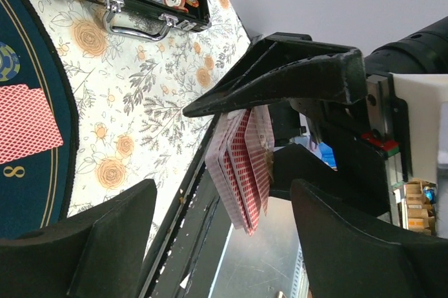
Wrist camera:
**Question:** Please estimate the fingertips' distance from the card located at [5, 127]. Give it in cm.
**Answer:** 24 centimetres

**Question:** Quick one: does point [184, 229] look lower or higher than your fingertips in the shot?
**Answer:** lower

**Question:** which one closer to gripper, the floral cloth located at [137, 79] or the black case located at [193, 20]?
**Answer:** the floral cloth

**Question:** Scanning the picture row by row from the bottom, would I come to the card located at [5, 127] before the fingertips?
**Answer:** no

